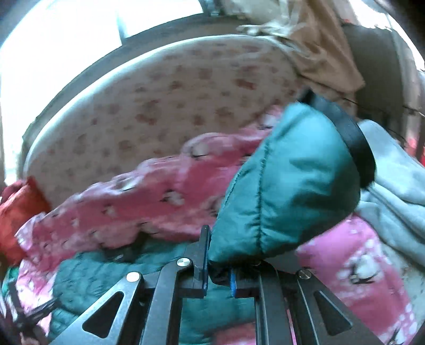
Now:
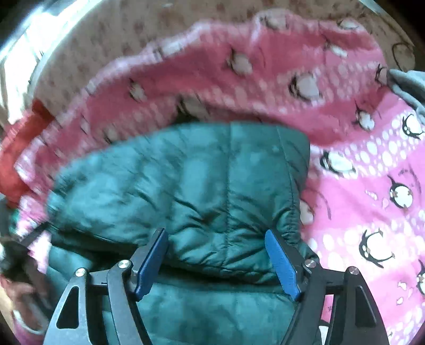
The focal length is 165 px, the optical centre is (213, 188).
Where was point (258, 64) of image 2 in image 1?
[186, 195]
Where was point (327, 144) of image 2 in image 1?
hidden
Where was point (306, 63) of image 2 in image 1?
[222, 186]
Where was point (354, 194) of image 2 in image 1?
hidden
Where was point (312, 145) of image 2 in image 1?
hidden
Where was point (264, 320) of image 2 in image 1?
out of view
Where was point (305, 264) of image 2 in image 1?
on the gripper
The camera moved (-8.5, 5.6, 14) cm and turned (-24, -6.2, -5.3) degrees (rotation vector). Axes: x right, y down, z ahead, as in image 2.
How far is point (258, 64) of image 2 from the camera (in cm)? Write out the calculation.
Match in image 1: (186, 195)
Lens distortion: too large to triangulate
Depth ≈ 19.0 cm
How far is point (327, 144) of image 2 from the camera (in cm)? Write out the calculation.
Match in image 1: hidden, so can't triangulate
Depth ≈ 20.4 cm
